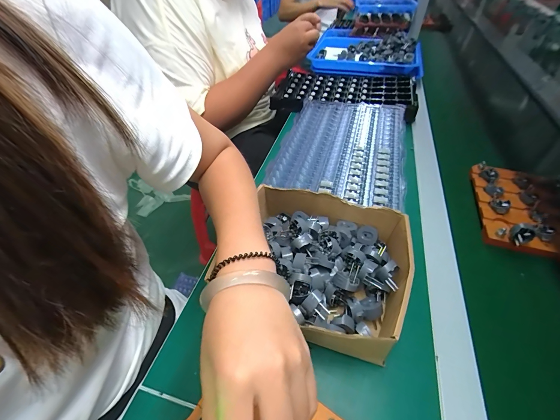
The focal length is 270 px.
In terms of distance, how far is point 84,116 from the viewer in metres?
0.15

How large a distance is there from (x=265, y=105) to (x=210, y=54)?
8.85 inches

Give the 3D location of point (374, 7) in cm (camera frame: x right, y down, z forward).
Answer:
(35.0, -74.9, 99.4)

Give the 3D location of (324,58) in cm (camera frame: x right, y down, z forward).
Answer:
(14.1, -47.8, 84.7)

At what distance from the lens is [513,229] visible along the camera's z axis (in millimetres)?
383

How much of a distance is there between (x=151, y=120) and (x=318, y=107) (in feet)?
1.81

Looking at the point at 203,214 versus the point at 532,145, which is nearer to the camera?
the point at 203,214

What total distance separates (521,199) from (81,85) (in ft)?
1.96

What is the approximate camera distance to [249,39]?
27.52 inches

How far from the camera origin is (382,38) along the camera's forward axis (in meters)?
0.90

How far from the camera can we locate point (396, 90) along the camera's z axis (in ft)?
2.29

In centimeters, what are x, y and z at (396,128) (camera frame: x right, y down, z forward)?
(24.0, -16.8, 55.3)

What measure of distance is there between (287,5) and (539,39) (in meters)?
1.21

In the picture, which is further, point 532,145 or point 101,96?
point 532,145

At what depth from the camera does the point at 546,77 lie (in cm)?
121.5

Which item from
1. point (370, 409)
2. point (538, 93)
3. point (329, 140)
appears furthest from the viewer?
point (538, 93)

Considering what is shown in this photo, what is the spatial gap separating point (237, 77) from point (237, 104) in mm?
74

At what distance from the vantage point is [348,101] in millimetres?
687

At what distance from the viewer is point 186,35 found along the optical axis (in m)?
0.56

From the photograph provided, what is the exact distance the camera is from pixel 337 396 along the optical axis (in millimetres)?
269

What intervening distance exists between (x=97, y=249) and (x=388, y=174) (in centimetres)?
43.3

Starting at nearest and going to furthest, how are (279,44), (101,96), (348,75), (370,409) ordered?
(101,96) → (370,409) → (279,44) → (348,75)

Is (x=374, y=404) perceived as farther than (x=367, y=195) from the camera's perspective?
No
